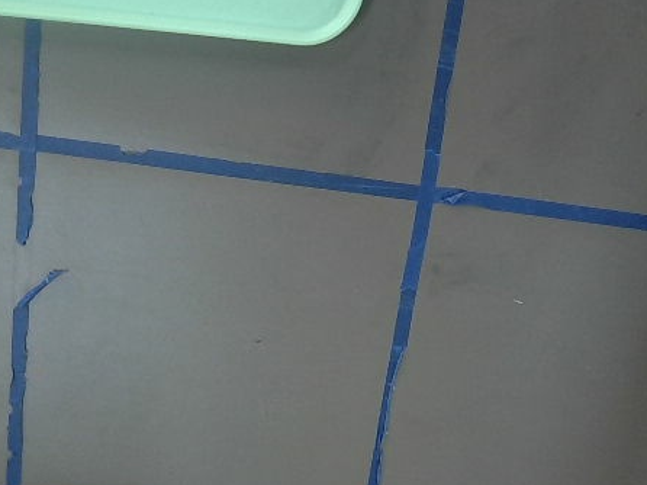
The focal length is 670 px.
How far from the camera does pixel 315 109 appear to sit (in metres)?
0.407

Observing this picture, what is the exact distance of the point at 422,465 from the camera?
1.484ft

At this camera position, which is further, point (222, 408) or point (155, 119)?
point (222, 408)

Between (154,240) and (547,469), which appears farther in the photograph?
(547,469)

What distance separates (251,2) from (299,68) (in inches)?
1.79

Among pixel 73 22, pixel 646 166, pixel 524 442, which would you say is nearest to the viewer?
pixel 73 22

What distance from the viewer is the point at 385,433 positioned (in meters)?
0.447

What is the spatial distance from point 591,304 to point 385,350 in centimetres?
13.7

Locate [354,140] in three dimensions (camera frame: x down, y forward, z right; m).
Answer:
(-0.062, 0.411, 0.019)

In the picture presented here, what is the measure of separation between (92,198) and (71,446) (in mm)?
167

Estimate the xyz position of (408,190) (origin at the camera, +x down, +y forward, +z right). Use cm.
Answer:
(-3.2, 41.8, 5.2)

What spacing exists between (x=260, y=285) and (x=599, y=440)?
0.836ft

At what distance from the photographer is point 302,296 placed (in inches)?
16.84

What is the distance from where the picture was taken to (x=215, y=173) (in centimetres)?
41.2

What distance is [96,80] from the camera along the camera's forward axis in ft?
1.312

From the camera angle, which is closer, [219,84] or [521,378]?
[219,84]

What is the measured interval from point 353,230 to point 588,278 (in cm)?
15.5

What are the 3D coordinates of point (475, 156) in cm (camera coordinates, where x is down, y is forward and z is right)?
(-5.3, 41.5, 9.3)

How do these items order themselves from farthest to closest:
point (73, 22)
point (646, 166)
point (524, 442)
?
point (524, 442)
point (646, 166)
point (73, 22)

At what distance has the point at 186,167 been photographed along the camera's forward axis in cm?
41.1

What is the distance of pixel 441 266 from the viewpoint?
42.7cm

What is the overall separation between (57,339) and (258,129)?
18.5 cm

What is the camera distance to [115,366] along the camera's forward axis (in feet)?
1.418
